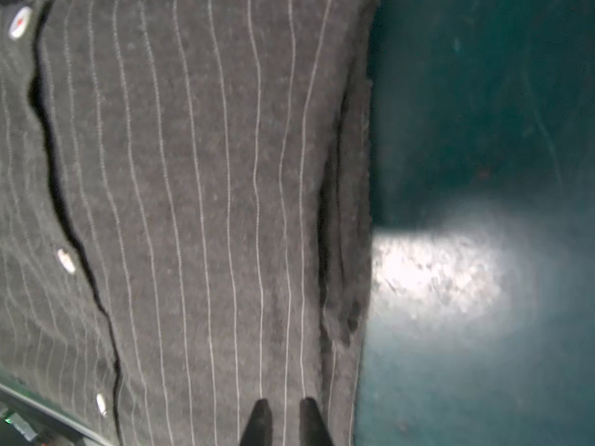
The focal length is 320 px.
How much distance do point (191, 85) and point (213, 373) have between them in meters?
0.118

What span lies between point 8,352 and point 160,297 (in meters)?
0.162

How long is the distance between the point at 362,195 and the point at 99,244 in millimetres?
111

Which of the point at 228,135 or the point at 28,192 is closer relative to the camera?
the point at 228,135

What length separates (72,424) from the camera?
1.040 ft

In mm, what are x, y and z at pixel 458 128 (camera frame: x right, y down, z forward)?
(50, -28, 108)

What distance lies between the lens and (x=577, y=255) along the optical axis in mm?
109

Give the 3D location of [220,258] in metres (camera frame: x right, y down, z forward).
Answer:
(-0.031, 0.013, 0.125)

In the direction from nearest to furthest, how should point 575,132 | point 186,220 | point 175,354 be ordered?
point 575,132, point 186,220, point 175,354

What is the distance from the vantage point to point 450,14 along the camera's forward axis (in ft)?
0.323

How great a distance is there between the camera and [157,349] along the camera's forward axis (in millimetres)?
148

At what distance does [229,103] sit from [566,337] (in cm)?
13.7

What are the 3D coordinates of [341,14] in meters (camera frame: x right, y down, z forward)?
(0.011, -0.050, 0.086)

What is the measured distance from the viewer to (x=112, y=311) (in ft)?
0.477

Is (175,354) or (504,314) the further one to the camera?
(175,354)

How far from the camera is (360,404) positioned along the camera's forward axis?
0.547ft

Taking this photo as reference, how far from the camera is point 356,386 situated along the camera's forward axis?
0.162 meters

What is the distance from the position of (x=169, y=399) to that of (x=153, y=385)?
0.010 metres

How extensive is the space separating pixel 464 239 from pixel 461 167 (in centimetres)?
2.4

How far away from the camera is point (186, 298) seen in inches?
5.34

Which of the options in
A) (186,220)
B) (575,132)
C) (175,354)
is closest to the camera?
(575,132)

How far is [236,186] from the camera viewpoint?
112 mm
